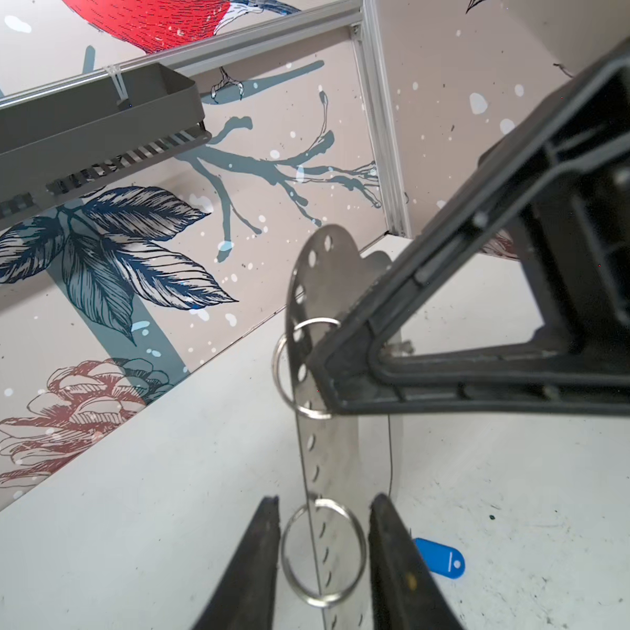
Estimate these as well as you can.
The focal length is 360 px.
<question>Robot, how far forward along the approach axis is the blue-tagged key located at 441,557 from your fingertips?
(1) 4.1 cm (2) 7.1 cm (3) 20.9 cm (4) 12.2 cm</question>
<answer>(4) 12.2 cm</answer>
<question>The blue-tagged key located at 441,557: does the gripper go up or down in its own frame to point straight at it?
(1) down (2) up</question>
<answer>(1) down</answer>
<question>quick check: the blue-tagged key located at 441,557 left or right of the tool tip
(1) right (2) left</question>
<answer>(1) right</answer>
